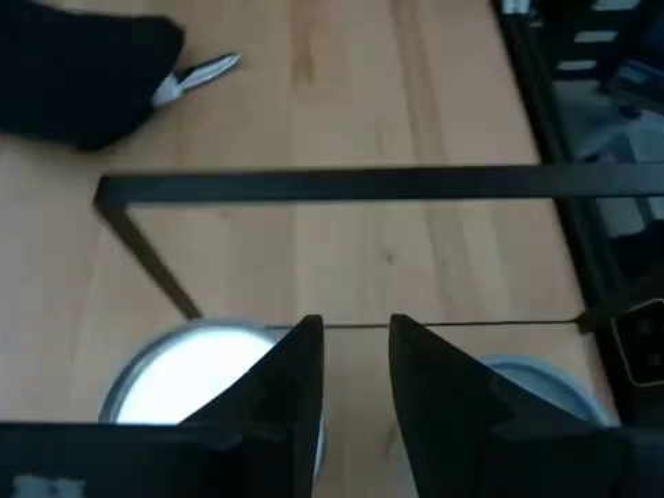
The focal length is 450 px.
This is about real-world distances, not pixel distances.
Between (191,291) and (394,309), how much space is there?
0.14 metres

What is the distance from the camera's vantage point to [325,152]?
0.35 metres

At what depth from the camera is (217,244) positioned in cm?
31.3

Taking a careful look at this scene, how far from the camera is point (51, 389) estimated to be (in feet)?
0.87

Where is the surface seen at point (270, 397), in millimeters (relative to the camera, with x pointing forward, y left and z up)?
(64, 9, -22)

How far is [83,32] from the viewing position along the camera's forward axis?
1.240 ft

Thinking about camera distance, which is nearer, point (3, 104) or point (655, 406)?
point (655, 406)

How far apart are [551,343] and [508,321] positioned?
5.4 cm

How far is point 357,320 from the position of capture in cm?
28.9

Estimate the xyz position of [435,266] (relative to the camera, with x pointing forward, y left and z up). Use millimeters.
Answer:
(308, -70, -12)

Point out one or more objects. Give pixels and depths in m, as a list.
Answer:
- white-topped can (191,381): 0.134 m
- black oven mitt (18,69): 0.357 m

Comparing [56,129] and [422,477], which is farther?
[56,129]

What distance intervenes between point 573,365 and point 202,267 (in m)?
0.23

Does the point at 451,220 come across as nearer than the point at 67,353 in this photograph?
No

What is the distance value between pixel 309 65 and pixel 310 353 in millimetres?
357

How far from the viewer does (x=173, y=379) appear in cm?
13.4

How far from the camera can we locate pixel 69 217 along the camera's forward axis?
320mm

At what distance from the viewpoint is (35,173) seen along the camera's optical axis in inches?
13.25
